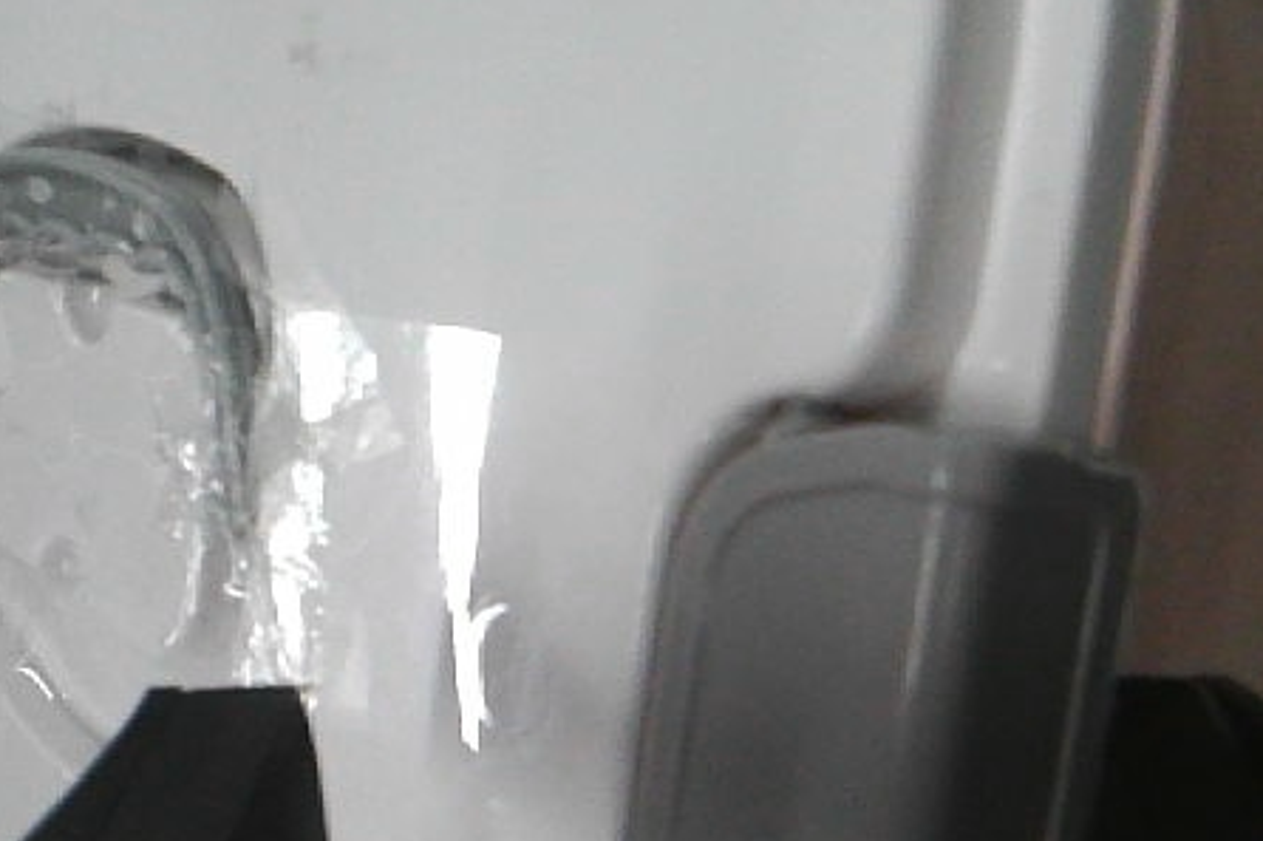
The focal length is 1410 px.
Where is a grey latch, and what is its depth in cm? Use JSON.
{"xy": [890, 757], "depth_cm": 9.9}
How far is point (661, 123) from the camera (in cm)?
12.0
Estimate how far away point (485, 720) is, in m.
0.14
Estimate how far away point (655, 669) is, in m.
0.12
